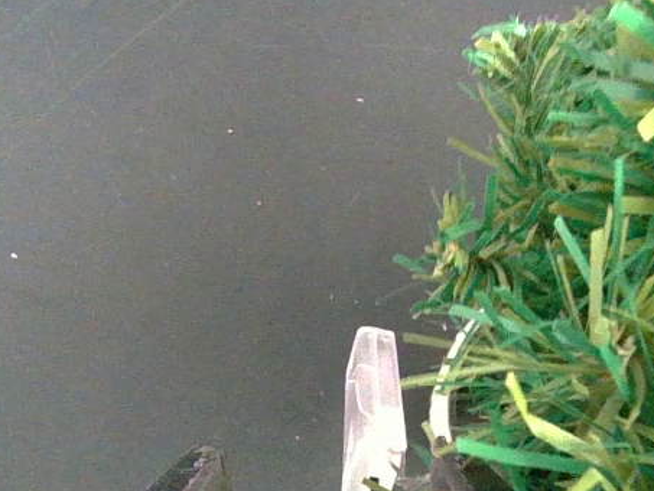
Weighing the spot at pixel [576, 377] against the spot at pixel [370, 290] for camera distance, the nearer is the spot at pixel [576, 377].
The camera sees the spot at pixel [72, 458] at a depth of 0.266 m.
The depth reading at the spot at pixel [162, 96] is 0.333 m.
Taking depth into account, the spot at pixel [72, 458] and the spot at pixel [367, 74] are 0.260 m apart.
